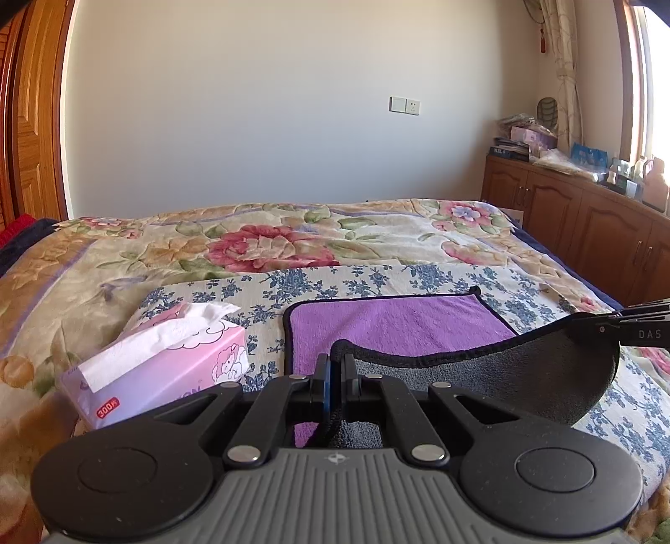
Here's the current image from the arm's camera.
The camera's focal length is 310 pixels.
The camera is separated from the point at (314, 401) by 4 inches.
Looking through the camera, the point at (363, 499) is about 2 inches away.
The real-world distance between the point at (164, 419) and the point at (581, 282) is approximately 33 inches.
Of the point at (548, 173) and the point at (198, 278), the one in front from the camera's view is the point at (198, 278).
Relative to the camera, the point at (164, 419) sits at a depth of 3 inches.
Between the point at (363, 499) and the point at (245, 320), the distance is 14 inches.
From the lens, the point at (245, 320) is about 15 inches away.
